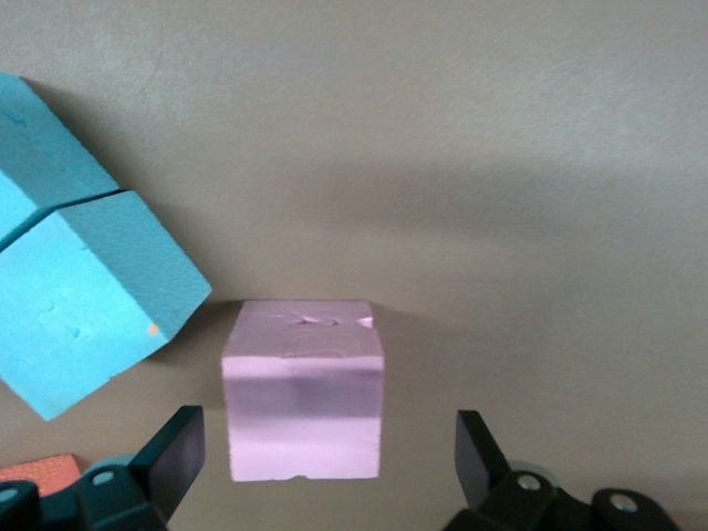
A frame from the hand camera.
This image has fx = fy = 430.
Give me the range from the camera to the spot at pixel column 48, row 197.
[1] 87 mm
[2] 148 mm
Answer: 2
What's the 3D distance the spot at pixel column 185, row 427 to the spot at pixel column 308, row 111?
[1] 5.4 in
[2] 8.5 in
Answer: 1
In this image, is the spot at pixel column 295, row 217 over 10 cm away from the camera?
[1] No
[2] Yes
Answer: 2
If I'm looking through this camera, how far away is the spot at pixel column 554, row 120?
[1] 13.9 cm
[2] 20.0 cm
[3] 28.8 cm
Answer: 2
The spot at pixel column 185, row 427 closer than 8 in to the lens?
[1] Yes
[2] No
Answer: 1
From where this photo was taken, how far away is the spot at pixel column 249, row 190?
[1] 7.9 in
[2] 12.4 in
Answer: 1
